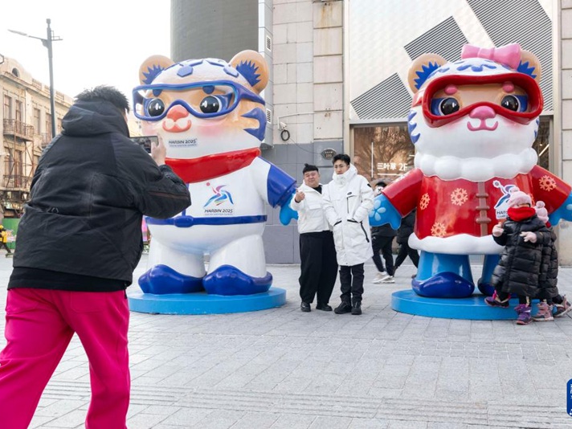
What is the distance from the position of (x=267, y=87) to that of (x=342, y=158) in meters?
6.07

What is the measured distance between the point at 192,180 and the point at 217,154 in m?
0.38

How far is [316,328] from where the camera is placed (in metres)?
5.60

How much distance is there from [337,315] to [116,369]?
13.5ft

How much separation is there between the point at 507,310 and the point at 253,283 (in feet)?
8.52

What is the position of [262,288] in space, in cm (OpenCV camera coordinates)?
(-26, 81, 685)

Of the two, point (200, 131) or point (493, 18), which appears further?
point (493, 18)

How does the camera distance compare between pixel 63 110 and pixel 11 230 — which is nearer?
pixel 11 230

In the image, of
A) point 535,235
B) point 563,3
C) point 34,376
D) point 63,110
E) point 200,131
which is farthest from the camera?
point 63,110

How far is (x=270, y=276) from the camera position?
7.07 meters

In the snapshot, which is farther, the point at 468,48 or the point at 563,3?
the point at 563,3

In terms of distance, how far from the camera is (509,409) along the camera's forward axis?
321 centimetres

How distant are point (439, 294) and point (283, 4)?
26.1 feet

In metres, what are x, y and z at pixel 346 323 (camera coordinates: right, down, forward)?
(0.57, 1.03, 5.85)

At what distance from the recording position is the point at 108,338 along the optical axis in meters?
2.41

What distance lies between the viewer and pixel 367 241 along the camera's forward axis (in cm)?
624

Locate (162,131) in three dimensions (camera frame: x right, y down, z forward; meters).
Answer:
(-1.29, -0.87, 6.52)

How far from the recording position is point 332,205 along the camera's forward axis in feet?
20.8

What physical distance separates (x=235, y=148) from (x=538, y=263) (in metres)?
3.22

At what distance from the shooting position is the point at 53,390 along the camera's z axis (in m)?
3.68

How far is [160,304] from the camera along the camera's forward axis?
6.47 m

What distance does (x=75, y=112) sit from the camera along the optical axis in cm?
251

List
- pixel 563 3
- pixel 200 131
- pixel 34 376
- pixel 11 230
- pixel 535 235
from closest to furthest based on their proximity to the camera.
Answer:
pixel 34 376 < pixel 535 235 < pixel 200 131 < pixel 563 3 < pixel 11 230
